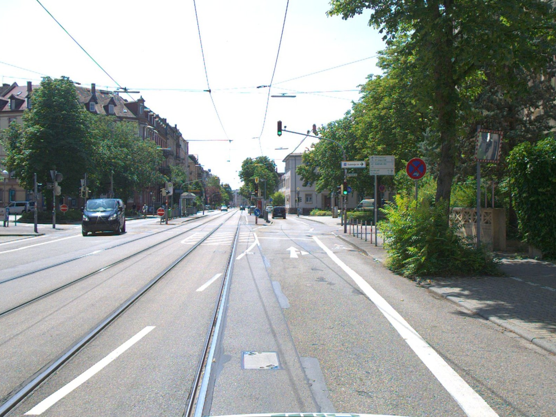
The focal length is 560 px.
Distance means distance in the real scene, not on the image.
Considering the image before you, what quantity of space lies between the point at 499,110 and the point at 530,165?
3381mm

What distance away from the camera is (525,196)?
52.6ft

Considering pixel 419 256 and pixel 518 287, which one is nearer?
pixel 518 287

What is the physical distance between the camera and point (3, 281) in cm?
1149

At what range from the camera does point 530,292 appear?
10404 mm

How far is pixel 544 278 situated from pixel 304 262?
6.41m

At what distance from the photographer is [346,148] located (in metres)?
52.0

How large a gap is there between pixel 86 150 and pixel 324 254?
4225cm

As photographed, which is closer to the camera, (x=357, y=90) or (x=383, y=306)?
(x=383, y=306)

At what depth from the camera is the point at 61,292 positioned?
10.0 metres

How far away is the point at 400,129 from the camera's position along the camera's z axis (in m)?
40.0

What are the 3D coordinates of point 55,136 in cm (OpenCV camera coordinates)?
(-2203, -675, 5575)

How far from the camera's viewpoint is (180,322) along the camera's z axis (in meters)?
7.40

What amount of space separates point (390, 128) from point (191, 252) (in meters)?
26.1

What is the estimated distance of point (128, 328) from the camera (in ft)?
23.2

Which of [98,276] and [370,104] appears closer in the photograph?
[98,276]

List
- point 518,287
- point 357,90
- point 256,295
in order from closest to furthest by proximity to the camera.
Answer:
1. point 256,295
2. point 518,287
3. point 357,90

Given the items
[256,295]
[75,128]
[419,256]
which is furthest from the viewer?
[75,128]

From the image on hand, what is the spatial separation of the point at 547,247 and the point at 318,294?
8953 mm

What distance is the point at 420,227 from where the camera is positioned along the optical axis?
46.4ft

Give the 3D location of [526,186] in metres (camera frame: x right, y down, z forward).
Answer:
(6.93, -0.59, 15.56)

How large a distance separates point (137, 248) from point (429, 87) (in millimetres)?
11576

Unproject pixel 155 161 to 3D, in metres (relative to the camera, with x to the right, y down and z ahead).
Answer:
(-16.97, -6.18, 77.70)
